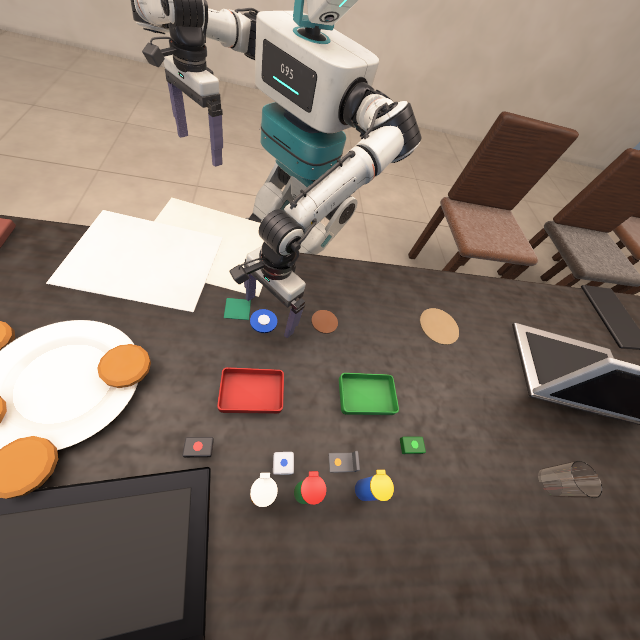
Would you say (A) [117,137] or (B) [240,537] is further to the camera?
(A) [117,137]

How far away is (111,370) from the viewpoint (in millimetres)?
574

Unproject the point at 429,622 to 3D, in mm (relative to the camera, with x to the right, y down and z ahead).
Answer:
(186, 513, 509)

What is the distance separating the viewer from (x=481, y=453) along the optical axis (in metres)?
0.688

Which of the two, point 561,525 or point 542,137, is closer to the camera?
point 561,525

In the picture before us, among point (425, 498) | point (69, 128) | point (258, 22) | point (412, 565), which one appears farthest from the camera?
point (69, 128)

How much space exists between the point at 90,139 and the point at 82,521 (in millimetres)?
2549

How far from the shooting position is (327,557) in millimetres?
525

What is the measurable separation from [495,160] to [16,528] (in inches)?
81.96

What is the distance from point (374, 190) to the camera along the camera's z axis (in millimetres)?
2508

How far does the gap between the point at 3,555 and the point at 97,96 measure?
311.5cm

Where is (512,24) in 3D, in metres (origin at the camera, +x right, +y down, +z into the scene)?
(1.707, -2.621, 2.664)

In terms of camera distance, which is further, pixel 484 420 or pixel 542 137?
pixel 542 137

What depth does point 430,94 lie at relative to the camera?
3096 mm

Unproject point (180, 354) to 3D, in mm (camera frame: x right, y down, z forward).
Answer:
(-305, 75, 656)

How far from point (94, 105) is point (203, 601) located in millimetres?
3153

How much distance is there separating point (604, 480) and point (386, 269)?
29.66 inches

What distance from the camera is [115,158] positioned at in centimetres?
203.0

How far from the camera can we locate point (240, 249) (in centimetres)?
84.7

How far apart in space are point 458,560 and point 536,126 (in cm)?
177.8

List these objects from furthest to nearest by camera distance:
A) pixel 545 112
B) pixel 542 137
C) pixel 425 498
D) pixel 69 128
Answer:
pixel 545 112, pixel 69 128, pixel 542 137, pixel 425 498

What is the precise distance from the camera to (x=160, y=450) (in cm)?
55.4

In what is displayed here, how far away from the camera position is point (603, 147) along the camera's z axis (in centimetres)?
365.2
